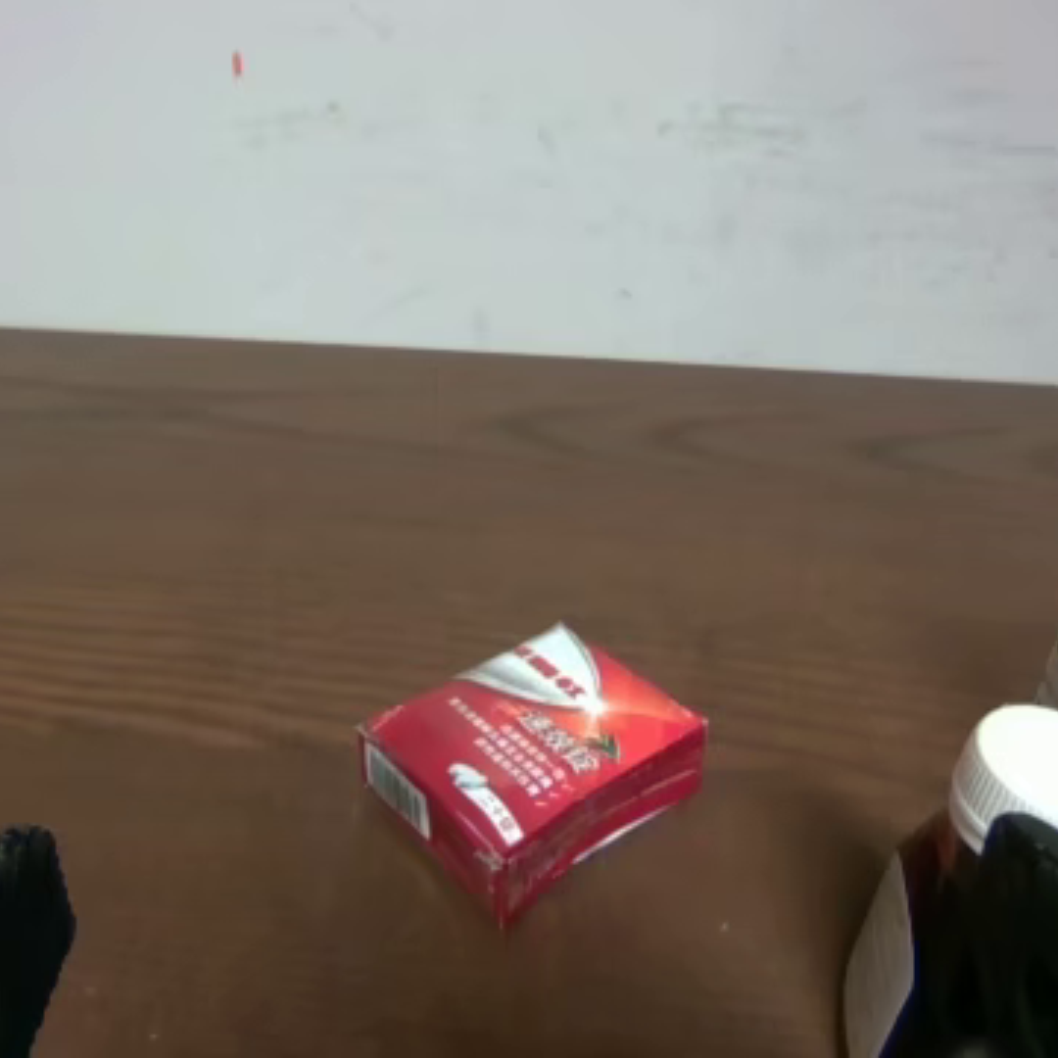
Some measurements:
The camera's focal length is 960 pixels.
Width across the small red box near (x=536, y=762), please. Around 8.4cm
If you measured from the camera, would the white-capped bottle near (x=1047, y=771) or the small red box near (x=536, y=762) be closer? The white-capped bottle
